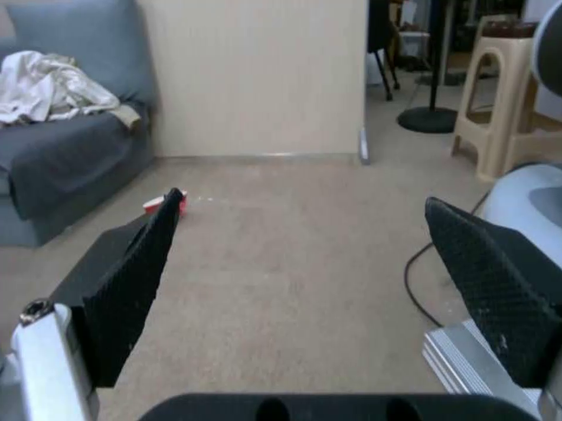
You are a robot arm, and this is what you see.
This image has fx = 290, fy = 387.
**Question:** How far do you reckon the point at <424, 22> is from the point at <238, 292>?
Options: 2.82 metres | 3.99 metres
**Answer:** 3.99 metres

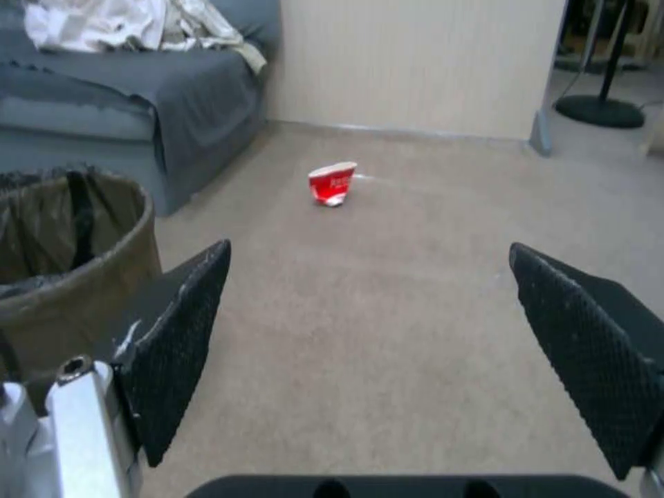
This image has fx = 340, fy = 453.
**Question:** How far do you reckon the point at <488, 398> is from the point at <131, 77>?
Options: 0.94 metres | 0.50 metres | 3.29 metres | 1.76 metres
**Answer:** 0.94 metres

